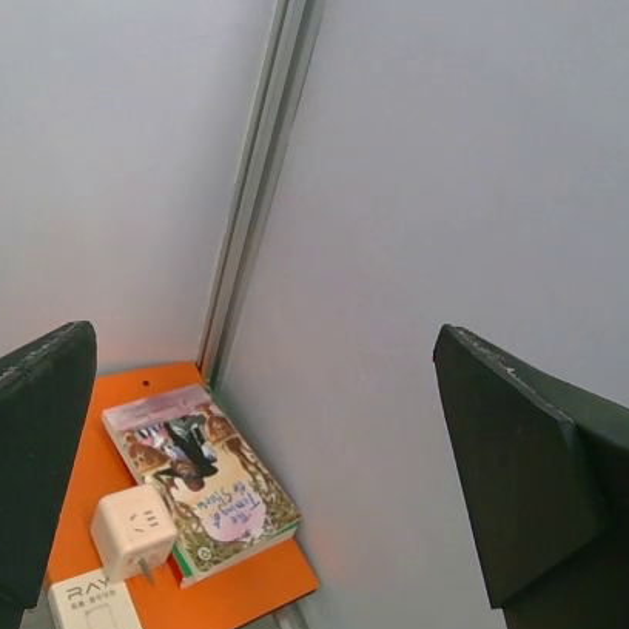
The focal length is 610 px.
Centring the white cube-shaped plug adapter horizontally in the photo means moving it to the right.
the location of the white cube-shaped plug adapter at <133, 528> relative to the illustrated paper booklet at <176, 440>, in camera left/right, up/down, forward/back: 0.7 inches to the left, 1.7 inches down and 4.8 inches back
The orange folder is the target; the vertical direction the illustrated paper booklet needs to travel in the image is down.
For horizontal centring in the image, the orange folder has to move to the right.
